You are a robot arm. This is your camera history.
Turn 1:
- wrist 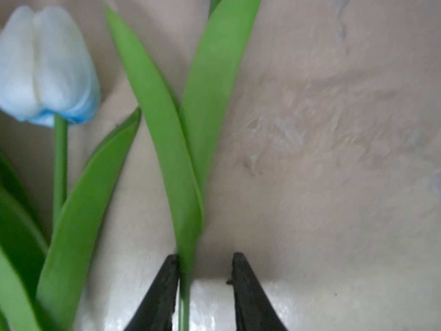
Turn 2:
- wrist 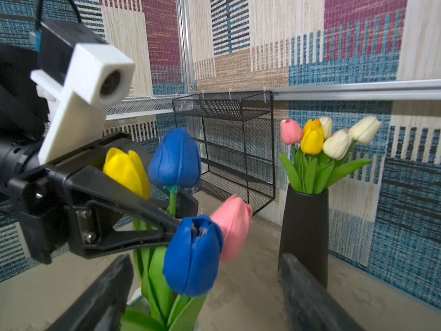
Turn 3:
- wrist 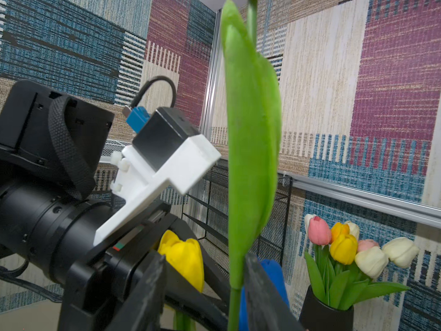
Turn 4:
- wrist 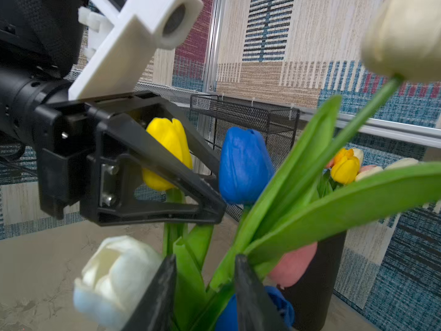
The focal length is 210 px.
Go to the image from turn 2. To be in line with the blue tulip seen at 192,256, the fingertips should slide 0.6 centimetres left.
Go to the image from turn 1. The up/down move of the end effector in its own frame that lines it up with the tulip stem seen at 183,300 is 1.6 centimetres down.
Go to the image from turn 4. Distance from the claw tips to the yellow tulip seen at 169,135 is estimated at 7.0 centimetres.
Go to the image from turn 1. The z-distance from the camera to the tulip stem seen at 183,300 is 9.8 centimetres.
